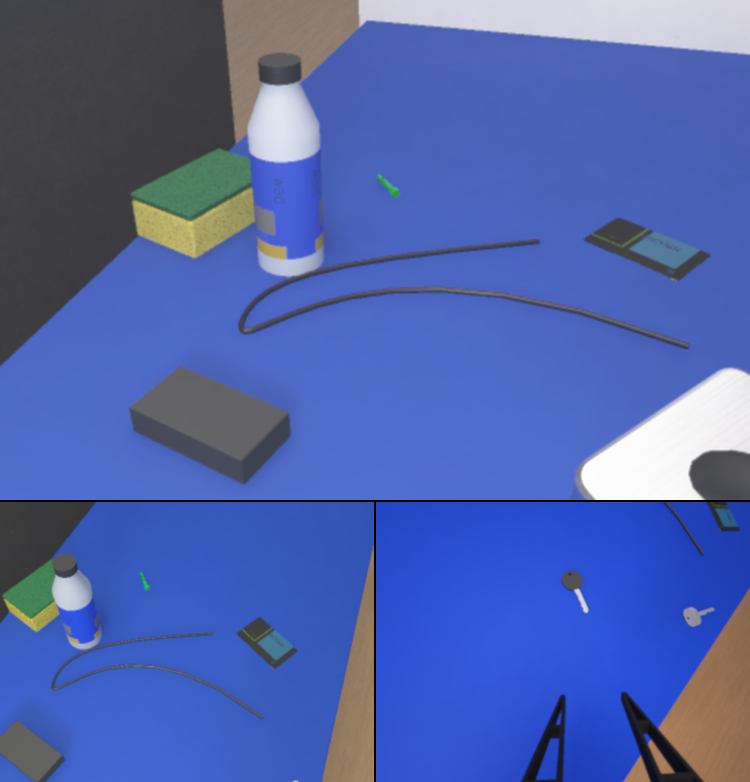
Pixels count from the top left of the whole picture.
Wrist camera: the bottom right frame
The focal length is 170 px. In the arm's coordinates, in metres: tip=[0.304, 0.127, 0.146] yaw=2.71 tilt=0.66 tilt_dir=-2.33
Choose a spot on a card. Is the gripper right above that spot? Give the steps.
Card: at (721, 512)
Spot straight below the gripper: (569, 691)
Gap right in the picture ~ 0.303 m
Gap up in the picture ~ 0.305 m
Picture right, in the arm's axes = (cos(yaw), sin(yaw)) = (cos(2.71), sin(2.71)) = (-0.908, 0.418)
Picture up, in the arm's axes = (-sin(yaw), cos(yaw)) = (-0.418, -0.908)
Move = gap right * picture right + gap up * picture up = 0.303 * (-0.908, 0.418) + 0.305 * (-0.418, -0.908) = (-0.403, -0.150) m
Goal = tip + move = (0.304, 0.127) + (-0.403, -0.150) = (-0.099, -0.023) m
Distance to move = sqrt((-0.403)**2 + (-0.150)**2) = 0.430 m
Lined up (within 0.02 m)? 0.430 >= 0.02, so no
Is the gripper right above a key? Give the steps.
Key: at (574, 585)
Spot straight below the gripper: (569, 691)
Gap right in the picture ~ 0.010 m
Gap up in the picture ~ 0.120 m
Picture right, in the arm's axes = (cos(yaw), sin(yaw)) = (cos(2.71), sin(2.71)) = (-0.908, 0.418)
Picture up, in the arm's axes = (-sin(yaw), cos(yaw)) = (-0.418, -0.908)
Move = gap right * picture right + gap up * picture up = 0.010 * (-0.908, 0.418) + 0.120 * (-0.418, -0.908) = (-0.059, -0.105) m
Goal = tip + move = (0.304, 0.127) + (-0.059, -0.105) = (0.245, 0.022) m
Distance to move = sqrt((-0.059)**2 + (-0.105)**2) = 0.120 m
Lined up (within 0.02 m)? 0.120 >= 0.02, so no
